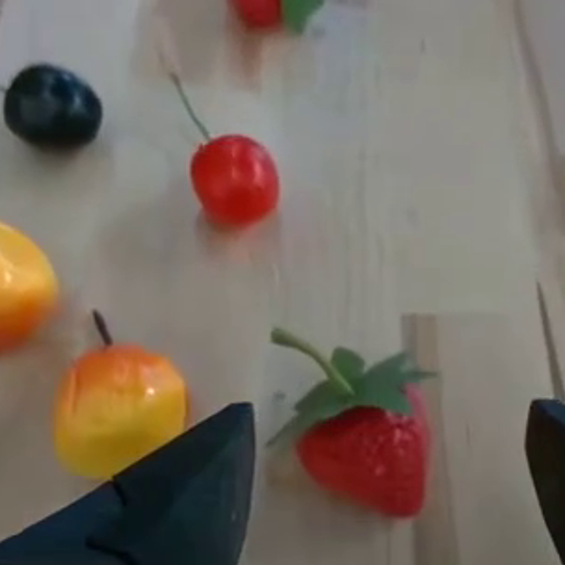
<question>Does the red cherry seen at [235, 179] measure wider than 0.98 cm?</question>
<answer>yes</answer>
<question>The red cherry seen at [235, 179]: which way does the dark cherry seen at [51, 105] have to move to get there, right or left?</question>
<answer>right</answer>
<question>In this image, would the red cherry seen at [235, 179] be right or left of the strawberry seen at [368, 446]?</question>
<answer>left</answer>
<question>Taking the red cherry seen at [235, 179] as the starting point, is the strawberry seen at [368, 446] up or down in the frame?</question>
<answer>down</answer>
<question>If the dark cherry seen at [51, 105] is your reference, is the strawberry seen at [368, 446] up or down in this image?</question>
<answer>down</answer>
